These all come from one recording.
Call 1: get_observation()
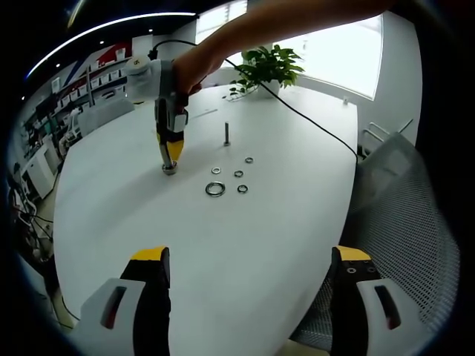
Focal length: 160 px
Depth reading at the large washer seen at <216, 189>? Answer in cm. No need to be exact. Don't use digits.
twenty-seven centimetres
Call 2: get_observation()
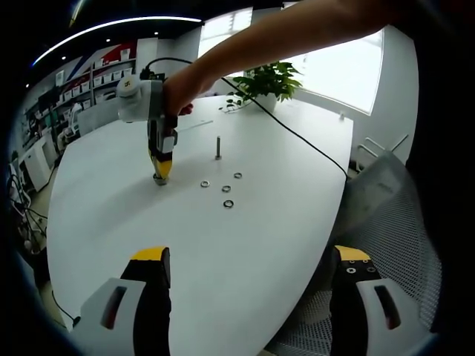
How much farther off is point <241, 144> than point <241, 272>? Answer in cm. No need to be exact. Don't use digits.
thirty centimetres
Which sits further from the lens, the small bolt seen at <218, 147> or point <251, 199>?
the small bolt seen at <218, 147>
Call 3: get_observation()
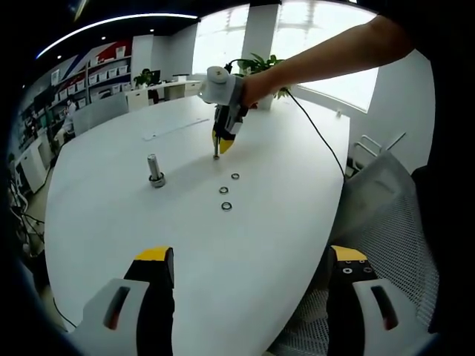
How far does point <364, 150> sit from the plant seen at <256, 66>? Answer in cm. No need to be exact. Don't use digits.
one hundred twenty-three centimetres
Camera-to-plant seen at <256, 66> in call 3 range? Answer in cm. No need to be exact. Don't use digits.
seventy-five centimetres
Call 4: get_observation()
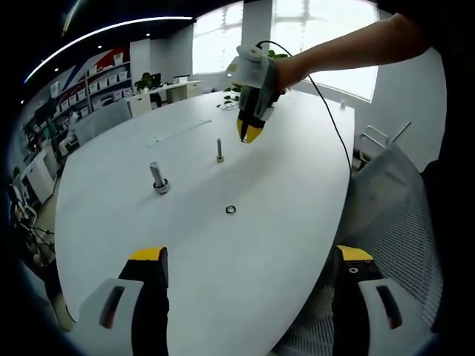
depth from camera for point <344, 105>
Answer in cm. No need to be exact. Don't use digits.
one hundred thirty centimetres
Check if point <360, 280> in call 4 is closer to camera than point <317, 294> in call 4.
yes
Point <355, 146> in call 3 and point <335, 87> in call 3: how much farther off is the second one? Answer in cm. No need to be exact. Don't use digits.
fifty-four centimetres
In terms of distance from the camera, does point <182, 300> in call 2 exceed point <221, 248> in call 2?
no
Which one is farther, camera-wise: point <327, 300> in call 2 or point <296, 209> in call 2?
point <296, 209> in call 2
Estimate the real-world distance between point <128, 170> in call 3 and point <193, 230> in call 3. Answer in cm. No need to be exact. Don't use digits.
twenty-five centimetres
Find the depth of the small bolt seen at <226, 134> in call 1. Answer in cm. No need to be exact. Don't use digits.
thirty-seven centimetres
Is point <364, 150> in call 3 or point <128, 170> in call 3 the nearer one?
point <128, 170> in call 3
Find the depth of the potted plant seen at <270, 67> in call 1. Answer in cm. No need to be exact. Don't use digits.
seventy-three centimetres
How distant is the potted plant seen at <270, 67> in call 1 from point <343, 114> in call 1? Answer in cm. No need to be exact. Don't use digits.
fifty-six centimetres
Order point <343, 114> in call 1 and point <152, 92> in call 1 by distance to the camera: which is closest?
point <152, 92> in call 1
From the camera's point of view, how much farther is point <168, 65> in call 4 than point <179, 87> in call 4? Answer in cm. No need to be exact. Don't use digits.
ninety-two centimetres
